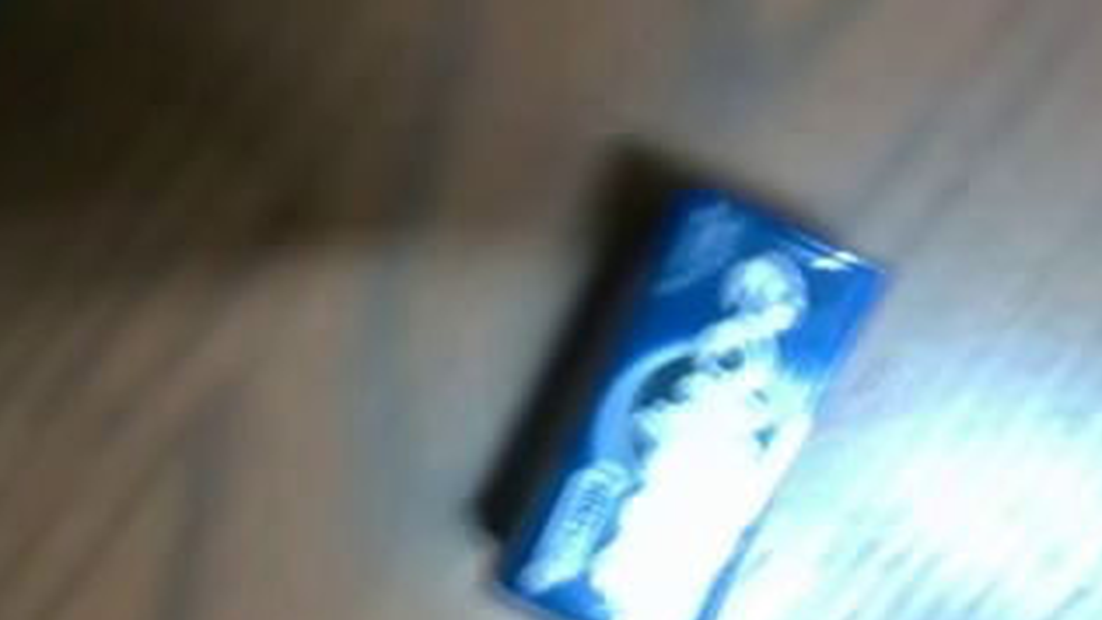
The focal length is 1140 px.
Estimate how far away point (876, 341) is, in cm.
20.8
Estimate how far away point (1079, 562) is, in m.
0.22
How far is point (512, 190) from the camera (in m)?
0.20
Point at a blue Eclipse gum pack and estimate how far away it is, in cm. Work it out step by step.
Position in the image: (757, 299)
Opposite edges: (596, 381), (781, 474)
Apparent size = √((781 − 596)² + (474 − 381)²) = 207 px
Actual size ≈ 3.5 cm
Depth = focal length × actual size / apparent size = 1140 × 3.5 / 207 = 19.3 cm
